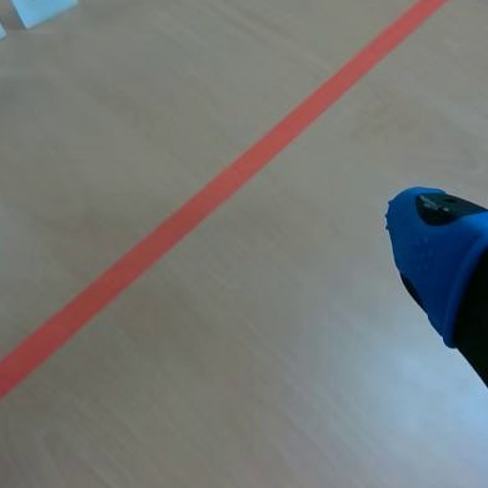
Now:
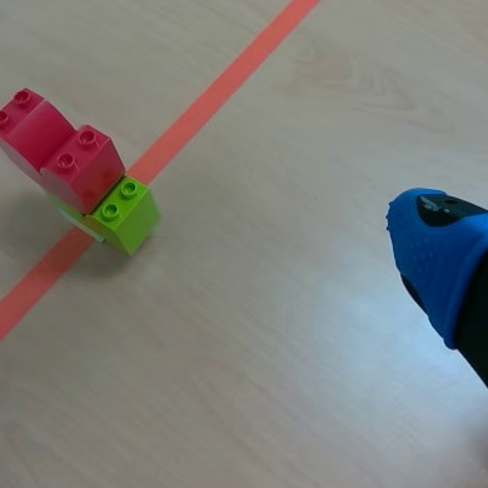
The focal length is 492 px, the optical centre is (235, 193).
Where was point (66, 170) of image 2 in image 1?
moved
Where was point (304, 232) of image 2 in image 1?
[356, 279]
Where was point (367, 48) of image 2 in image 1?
[431, 103]
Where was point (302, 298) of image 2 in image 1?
[349, 346]
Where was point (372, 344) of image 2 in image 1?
[417, 402]
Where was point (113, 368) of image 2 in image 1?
[156, 393]
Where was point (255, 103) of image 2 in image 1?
[317, 147]
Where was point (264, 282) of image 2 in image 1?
[312, 325]
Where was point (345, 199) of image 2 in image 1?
hidden
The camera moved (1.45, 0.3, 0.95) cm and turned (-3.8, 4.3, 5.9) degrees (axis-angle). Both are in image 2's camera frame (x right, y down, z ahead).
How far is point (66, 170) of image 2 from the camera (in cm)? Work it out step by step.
Match in image 1: it moved, so can't triangulate
Depth by eye ≈ 25.0 cm
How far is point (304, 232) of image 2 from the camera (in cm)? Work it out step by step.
Match in image 1: (356, 279)
Lens distortion: small
With the camera's turn undone = (356, 279) rotated by (3.8, -4.3, -5.9) degrees = (323, 234)
Parallax in x = 323 - 304 = 19 px
Pixels from centre = 323 - 235 = 88 px
Depth = (focal length · move right - pixels from centre · move ahead) / parallax = (492 · 1.45 - 88 · 0.95) / 19 = (713.4 - 83.6) / 19 = 629.8 / 19 = 33.1 cm
